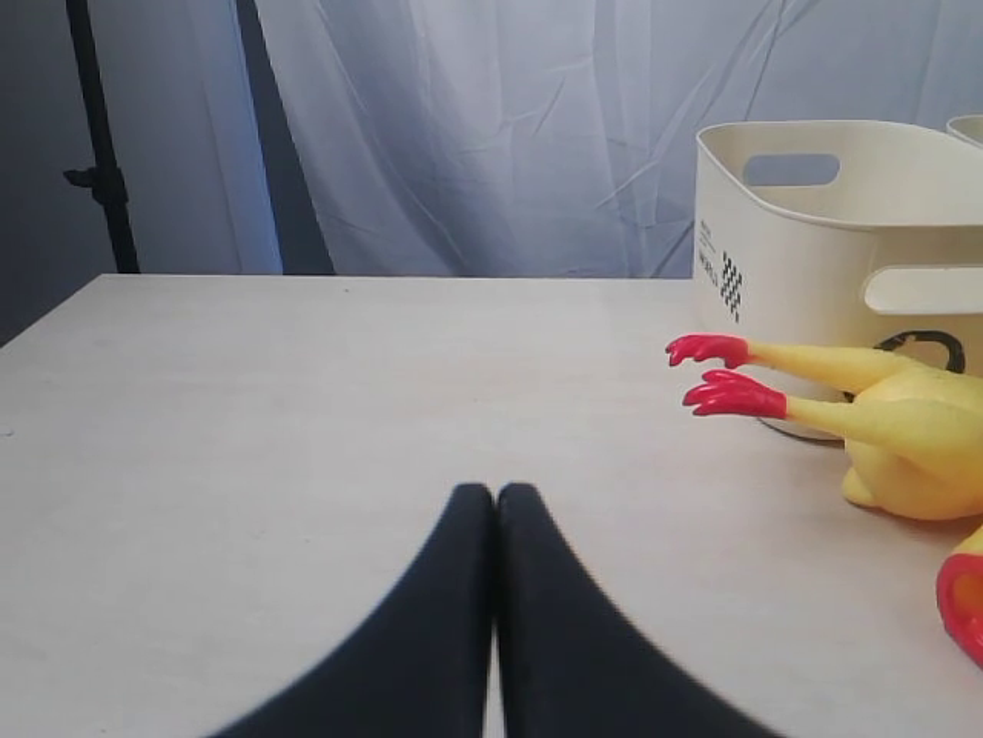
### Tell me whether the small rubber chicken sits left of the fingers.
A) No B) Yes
A

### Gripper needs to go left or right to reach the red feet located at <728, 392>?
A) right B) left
A

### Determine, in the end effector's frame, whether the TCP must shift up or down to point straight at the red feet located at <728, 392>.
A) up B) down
B

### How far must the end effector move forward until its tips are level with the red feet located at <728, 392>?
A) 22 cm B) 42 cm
A

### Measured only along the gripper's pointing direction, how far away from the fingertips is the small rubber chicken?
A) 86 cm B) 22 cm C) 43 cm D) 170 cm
B

